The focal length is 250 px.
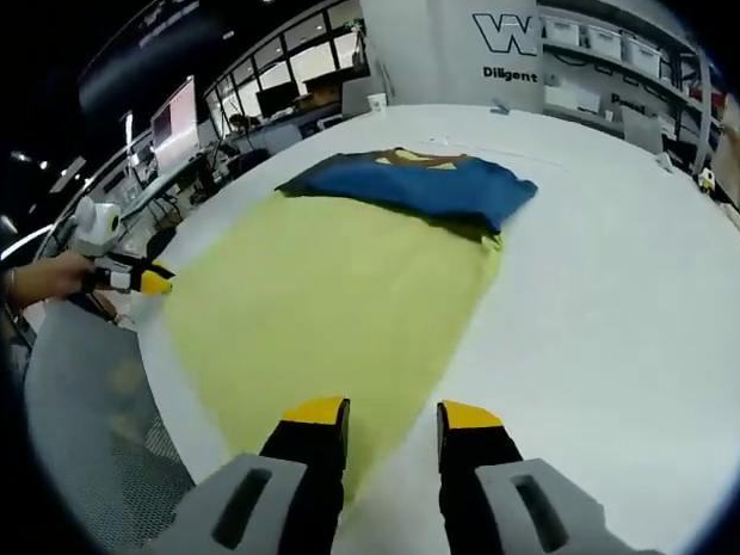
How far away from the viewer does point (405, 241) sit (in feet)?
0.745

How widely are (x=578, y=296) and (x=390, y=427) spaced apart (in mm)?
167

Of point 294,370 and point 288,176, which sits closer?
point 294,370

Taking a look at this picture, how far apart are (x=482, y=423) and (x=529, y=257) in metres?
0.161

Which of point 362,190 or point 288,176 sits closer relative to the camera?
point 362,190

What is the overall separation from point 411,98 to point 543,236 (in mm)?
2562

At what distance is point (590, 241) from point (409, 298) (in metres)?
0.198

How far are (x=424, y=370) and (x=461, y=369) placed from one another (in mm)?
23

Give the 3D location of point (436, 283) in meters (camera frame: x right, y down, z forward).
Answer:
(0.050, 0.004, 0.186)

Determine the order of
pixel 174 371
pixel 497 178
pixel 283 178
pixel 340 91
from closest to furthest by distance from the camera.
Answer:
pixel 174 371 < pixel 497 178 < pixel 283 178 < pixel 340 91

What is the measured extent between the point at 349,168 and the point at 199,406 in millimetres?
368

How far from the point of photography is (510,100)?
1724 mm

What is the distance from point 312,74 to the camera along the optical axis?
9.791ft

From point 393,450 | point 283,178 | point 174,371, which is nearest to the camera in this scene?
point 393,450

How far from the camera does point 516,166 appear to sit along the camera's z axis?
314mm

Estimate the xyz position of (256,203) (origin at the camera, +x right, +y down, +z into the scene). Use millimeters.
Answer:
(-203, -131, 402)

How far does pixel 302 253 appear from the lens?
0.249 metres

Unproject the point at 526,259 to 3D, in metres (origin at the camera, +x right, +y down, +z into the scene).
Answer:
(0.132, -0.016, 0.184)

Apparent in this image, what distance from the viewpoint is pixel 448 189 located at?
0.901ft

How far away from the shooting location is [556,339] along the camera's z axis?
0.427ft

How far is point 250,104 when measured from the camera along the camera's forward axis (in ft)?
13.036

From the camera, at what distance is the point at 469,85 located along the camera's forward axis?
1.822m

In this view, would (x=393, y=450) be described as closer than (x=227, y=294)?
Yes
